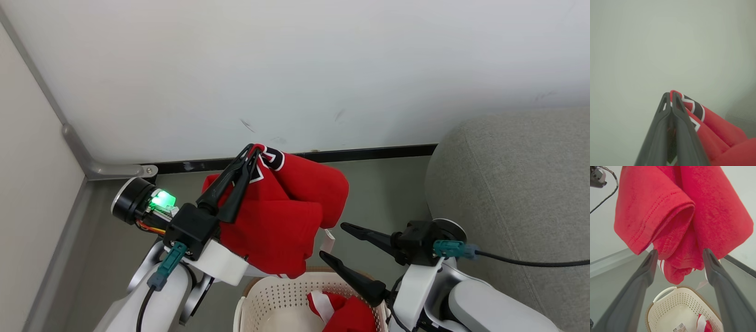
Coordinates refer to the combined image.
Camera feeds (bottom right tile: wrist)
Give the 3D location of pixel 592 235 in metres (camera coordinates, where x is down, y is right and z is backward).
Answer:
(-0.084, -0.501, -0.717)

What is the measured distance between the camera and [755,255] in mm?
642

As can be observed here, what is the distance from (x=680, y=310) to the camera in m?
0.492

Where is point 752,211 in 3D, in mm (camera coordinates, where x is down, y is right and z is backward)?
(-197, 412, -586)

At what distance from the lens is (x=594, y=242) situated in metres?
0.741

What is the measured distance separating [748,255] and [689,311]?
0.478 m

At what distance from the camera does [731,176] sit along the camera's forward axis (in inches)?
24.35

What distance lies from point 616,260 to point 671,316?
60.3 centimetres

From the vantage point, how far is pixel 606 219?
2.321 feet

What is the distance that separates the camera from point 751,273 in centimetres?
69.7

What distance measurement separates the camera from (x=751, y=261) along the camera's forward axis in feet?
2.204

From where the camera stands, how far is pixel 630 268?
2.700ft
